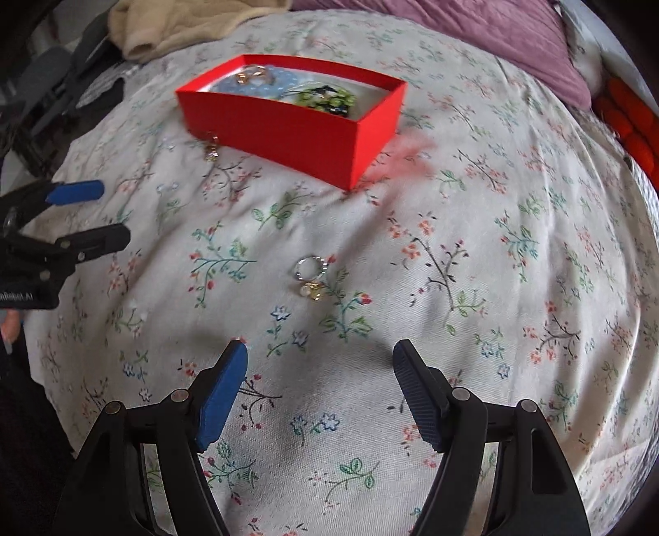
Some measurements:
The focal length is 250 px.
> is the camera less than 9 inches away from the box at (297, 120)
yes
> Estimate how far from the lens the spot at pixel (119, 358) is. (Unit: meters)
0.116
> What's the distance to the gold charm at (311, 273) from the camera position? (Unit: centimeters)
14.6
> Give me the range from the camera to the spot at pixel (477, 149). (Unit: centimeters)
18.5
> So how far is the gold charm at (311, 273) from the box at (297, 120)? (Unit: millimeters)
96
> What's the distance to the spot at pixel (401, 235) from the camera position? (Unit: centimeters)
14.8
